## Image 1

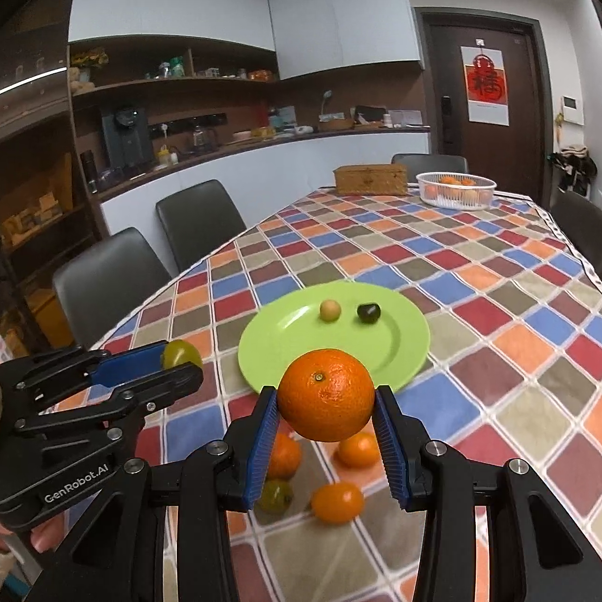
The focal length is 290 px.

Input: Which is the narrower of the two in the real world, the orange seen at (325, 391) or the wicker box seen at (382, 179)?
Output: The orange.
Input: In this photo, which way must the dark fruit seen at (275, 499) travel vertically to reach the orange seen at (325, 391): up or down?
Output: Up.
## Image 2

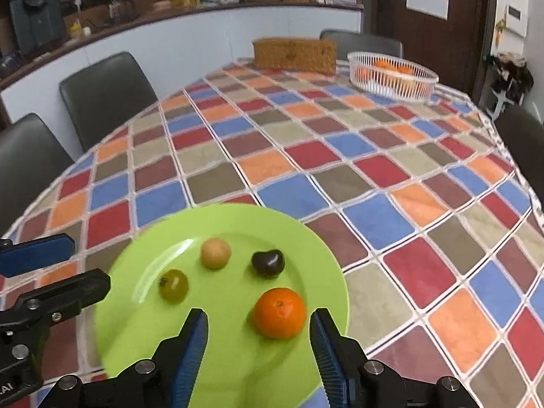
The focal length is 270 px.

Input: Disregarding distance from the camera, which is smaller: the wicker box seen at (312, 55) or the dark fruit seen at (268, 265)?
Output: The dark fruit.
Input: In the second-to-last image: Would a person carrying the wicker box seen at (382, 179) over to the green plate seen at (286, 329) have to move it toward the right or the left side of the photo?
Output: Left.
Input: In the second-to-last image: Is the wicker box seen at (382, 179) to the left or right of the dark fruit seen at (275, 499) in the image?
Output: Right.
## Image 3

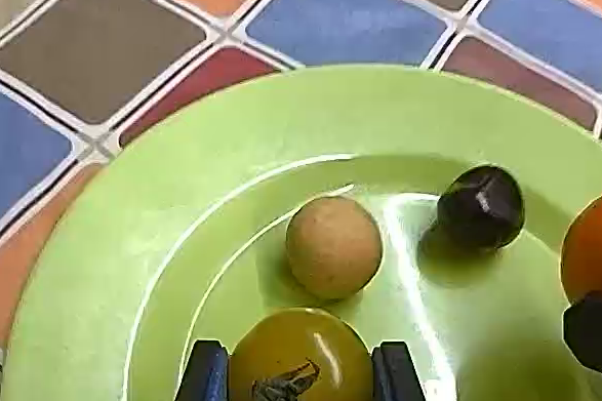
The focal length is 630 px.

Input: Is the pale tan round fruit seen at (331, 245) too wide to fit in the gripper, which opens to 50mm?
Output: No.
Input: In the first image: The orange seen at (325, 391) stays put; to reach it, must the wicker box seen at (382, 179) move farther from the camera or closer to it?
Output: Closer.
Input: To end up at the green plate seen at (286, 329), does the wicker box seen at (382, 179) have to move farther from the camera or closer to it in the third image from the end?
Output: Closer.
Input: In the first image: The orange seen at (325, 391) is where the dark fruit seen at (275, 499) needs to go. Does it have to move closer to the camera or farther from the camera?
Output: Closer.
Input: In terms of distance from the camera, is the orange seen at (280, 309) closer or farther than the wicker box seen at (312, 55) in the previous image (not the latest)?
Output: Closer.
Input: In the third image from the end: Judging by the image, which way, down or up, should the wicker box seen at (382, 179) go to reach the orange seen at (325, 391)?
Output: Down.
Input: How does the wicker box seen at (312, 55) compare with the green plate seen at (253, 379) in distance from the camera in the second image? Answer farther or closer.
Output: Farther.
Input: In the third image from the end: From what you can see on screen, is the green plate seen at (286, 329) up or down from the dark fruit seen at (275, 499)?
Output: Up.
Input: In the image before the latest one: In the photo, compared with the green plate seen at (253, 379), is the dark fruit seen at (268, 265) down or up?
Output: Up.
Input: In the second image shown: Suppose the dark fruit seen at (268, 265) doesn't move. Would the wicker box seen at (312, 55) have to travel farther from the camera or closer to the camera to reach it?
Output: Closer.
